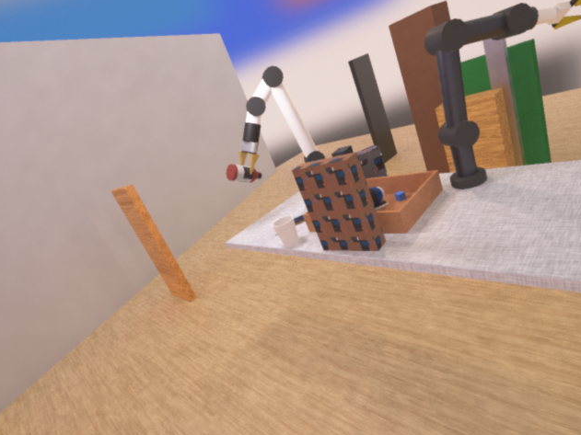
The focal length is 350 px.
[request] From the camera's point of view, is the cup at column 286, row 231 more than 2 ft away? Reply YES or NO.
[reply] YES
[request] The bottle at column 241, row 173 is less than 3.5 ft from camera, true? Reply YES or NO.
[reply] NO
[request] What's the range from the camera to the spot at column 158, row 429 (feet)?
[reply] 5.8 ft
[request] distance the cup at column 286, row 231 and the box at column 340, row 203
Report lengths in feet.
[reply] 1.0 ft
